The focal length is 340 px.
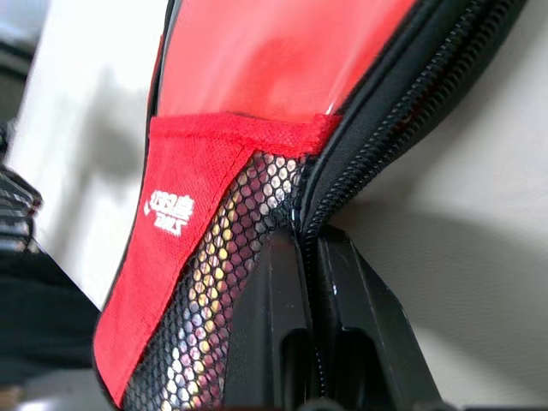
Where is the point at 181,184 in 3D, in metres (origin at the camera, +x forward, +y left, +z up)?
(0.117, 0.031, 0.007)

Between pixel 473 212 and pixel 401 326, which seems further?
pixel 473 212

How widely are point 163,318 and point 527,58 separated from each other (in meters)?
0.13

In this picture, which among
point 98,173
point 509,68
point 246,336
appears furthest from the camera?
point 98,173

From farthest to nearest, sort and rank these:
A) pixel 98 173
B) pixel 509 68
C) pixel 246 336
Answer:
pixel 98 173 → pixel 509 68 → pixel 246 336

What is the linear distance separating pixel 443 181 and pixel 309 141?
0.123 feet

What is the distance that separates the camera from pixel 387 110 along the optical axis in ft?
0.23

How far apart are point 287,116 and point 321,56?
2.0 centimetres

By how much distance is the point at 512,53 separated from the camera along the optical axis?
0.08 meters

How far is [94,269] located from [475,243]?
25.7cm

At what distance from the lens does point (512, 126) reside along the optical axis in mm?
82

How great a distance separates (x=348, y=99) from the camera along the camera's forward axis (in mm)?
78

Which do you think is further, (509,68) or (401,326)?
(509,68)

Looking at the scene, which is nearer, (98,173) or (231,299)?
(231,299)

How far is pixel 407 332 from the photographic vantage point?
0.06 m

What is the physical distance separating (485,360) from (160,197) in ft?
0.36

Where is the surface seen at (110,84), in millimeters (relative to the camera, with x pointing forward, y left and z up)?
(296, 141, 107)

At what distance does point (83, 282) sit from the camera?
26.4cm

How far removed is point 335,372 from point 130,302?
0.10 m

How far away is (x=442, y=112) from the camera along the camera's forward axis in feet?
0.25

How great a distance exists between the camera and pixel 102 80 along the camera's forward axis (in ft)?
1.02

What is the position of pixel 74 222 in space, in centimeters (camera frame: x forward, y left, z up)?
(29.8, 17.4, -1.5)

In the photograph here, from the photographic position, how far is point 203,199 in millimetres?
107
